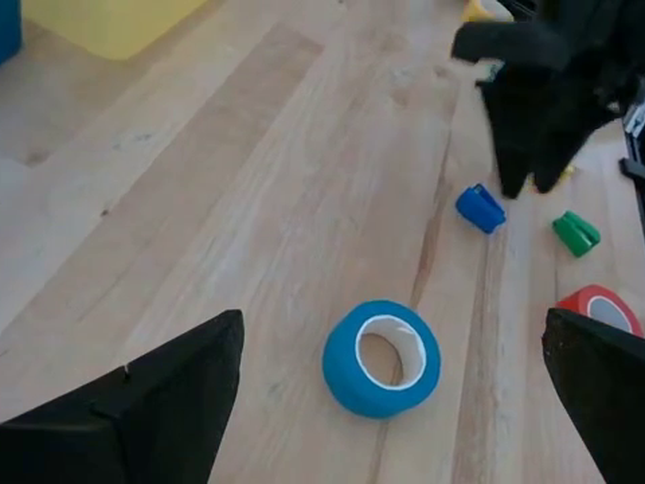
[request] In a camera frame with z pointing forward, is the z-offset from the blue clip to the blue tape roll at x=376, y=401 negative or positive?
[reply] negative
[request] If the two objects switched spots, which would shift left in the camera's view, the blue tape roll or the blue clip?
[reply] the blue clip
[request] If one arm comes in from the left edge of the photo and another from the right, which arm is nearer to the blue clip, left or right?
[reply] right
[request] To stretch a string straight from the camera to one object, which needs the longer string, the blue clip or the blue tape roll?
[reply] the blue clip
